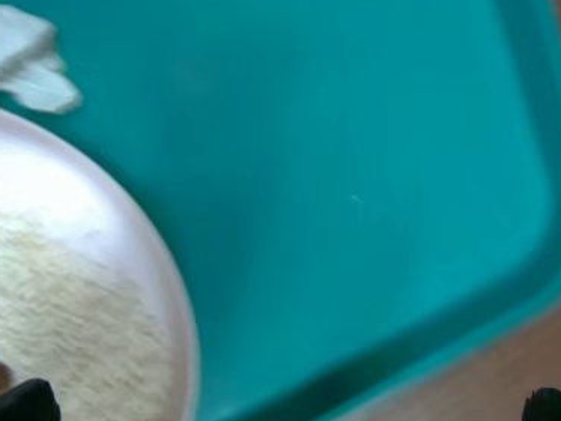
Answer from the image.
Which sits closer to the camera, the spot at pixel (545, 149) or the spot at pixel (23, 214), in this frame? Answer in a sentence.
Between the spot at pixel (545, 149) and the spot at pixel (23, 214), the one more in the foreground is the spot at pixel (23, 214).
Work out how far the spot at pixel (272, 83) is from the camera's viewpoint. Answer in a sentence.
The spot at pixel (272, 83) has a depth from the camera of 194 mm.
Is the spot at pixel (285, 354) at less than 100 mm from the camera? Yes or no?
no
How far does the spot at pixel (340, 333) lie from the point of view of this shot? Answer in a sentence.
The spot at pixel (340, 333) lies at roughly 211 mm from the camera.
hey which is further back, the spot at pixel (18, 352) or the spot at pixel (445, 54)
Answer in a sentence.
Looking at the spot at pixel (18, 352) and the spot at pixel (445, 54), the one further back is the spot at pixel (445, 54).
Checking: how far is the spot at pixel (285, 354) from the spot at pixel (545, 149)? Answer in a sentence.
The distance of the spot at pixel (285, 354) from the spot at pixel (545, 149) is about 146 mm.
